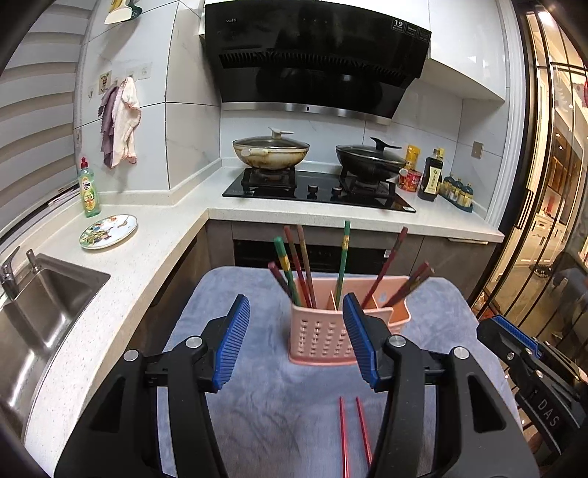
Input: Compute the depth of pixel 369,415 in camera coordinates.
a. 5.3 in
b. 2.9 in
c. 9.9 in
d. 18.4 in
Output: c
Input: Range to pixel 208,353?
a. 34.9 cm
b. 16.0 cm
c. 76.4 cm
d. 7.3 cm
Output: d
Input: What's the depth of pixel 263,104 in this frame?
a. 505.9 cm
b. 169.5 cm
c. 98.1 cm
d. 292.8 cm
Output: c
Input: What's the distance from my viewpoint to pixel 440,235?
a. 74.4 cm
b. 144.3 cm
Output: a
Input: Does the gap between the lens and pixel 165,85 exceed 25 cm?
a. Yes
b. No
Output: a
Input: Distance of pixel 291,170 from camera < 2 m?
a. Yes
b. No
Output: a
